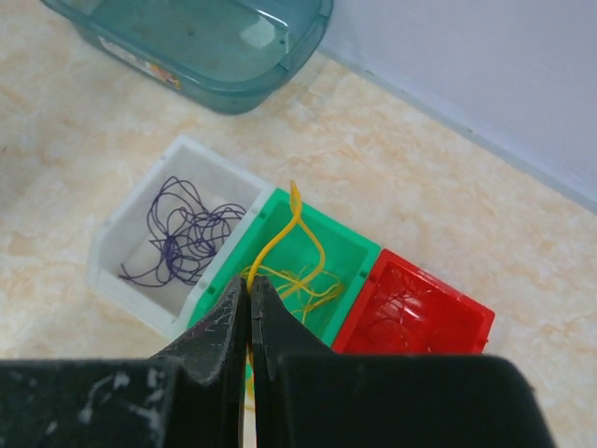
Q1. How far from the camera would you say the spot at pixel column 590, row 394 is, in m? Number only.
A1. 0.454

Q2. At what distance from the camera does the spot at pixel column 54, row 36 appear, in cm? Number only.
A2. 54.8

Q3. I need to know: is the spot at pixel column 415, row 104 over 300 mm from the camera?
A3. Yes.

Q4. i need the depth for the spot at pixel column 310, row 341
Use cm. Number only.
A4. 8.7

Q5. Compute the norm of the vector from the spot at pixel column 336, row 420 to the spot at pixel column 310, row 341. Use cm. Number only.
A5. 5.7

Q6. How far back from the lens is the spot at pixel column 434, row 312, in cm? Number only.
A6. 43.2

